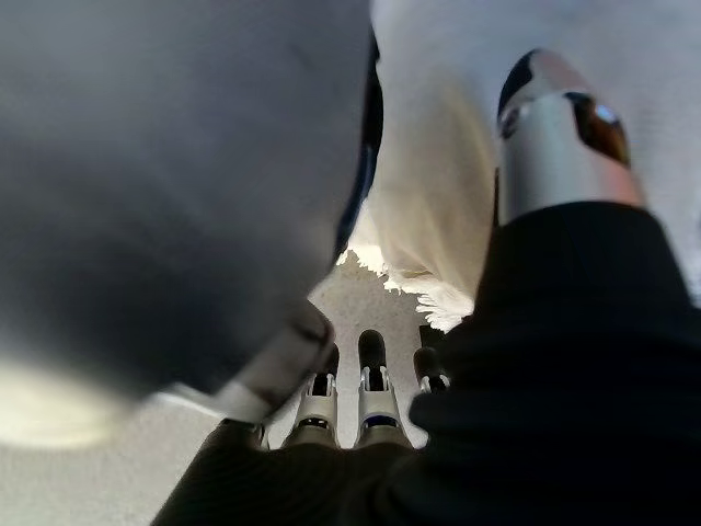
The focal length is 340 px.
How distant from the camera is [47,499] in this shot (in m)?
0.35
